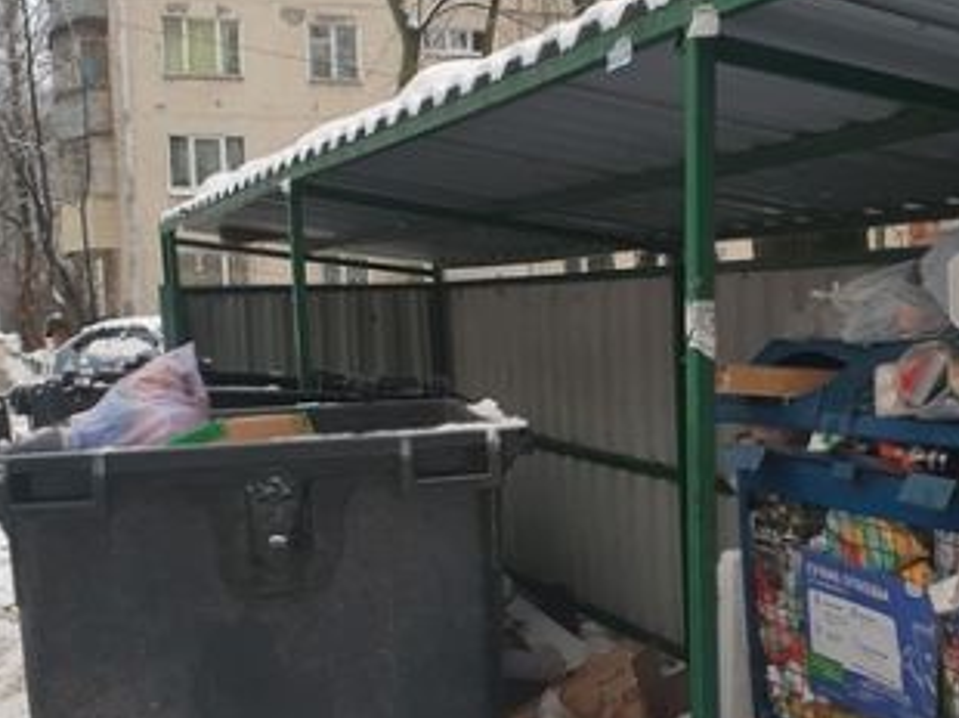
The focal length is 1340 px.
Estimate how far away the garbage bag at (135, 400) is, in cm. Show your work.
Edges: (62, 432), (205, 385)
Real span ≈ 41.5 cm
Span in the image = √((205 - 62)² + (432 - 385)²) = 151 px
Depth = focal length × real span / span in the image = 1340 × 41.5 / 151 = 368.3 cm
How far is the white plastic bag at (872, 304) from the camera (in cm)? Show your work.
Edges: (819, 329), (936, 301)
Real span ≈ 29.3 cm
Span in the image = √((936 - 819)² + (329 - 301)²) = 120 px
Depth = focal length × real span / span in the image = 1340 × 29.3 / 120 = 327.2 cm
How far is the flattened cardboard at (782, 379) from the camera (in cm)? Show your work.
Edges: (716, 375), (830, 379)
Real span ≈ 28.6 cm
Span in the image = √((830 - 716)² + (379 - 375)²) = 114 px
Depth = focal length × real span / span in the image = 1340 × 28.6 / 114 = 336.2 cm
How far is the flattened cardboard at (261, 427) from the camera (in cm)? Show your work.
Edges: (220, 430), (311, 424)
Real span ≈ 26.7 cm
Span in the image = √((311 - 220)² + (430 - 424)²) = 91 px
Depth = focal length × real span / span in the image = 1340 × 26.7 / 91 = 393.2 cm
